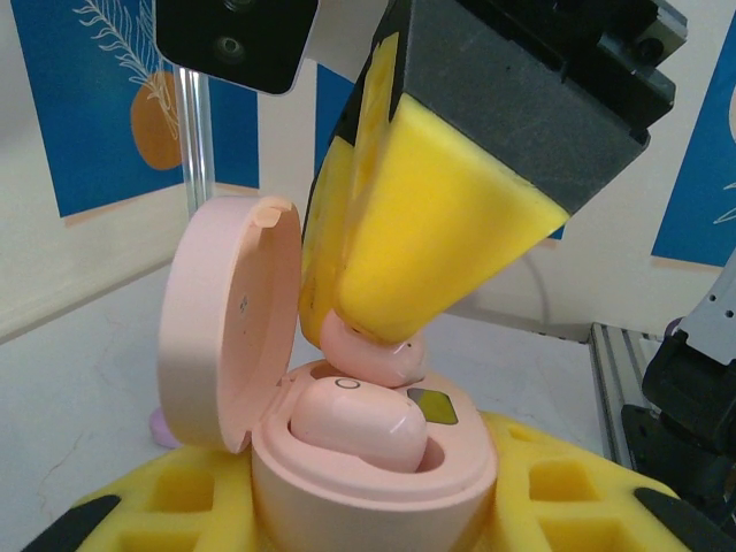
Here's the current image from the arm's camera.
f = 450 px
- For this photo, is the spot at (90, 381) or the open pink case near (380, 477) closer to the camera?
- the open pink case near (380, 477)
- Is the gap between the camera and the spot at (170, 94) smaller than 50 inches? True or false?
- true
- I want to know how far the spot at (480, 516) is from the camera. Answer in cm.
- roughly 6.1 centimetres
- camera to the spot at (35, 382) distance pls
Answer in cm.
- roughly 49.7 centimetres
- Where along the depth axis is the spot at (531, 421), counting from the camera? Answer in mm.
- roughly 495 millimetres
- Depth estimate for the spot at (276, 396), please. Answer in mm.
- roughly 78 millimetres
